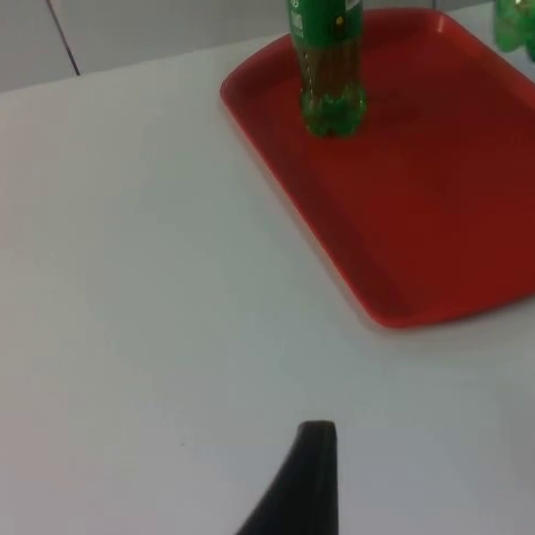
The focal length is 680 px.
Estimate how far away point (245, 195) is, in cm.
58.9
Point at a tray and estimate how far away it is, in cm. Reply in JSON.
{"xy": [472, 195], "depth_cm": 56.5}
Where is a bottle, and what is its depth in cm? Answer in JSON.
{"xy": [326, 27], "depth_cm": 53.3}
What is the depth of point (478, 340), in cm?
47.7
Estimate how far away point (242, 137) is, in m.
0.64
